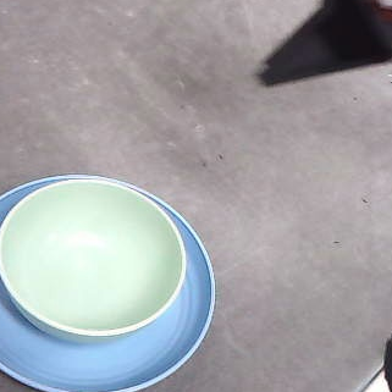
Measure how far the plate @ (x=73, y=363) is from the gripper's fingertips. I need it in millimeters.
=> That's about 297 millimeters.
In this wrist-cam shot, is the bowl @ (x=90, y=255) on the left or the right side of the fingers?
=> left
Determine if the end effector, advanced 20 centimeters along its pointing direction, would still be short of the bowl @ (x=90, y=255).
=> yep
